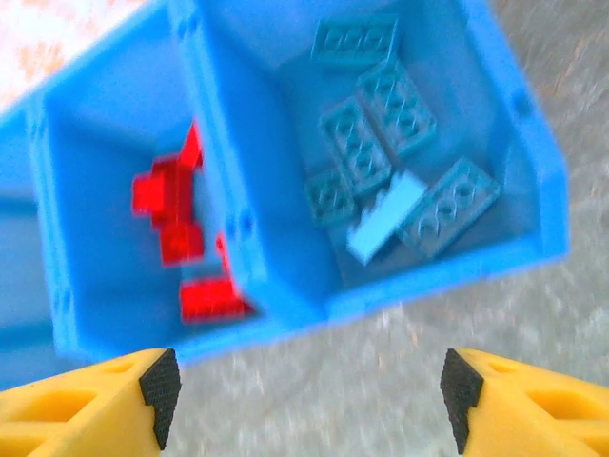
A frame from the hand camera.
Which side of the red lego located at (x=181, y=237) do I nudge, left or right, so it ends up farther from the middle of the image?
right

If you push the red lego located at (x=181, y=237) sideways from its left side, as seen from the camera, does it move away from the gripper or toward the gripper?
toward the gripper

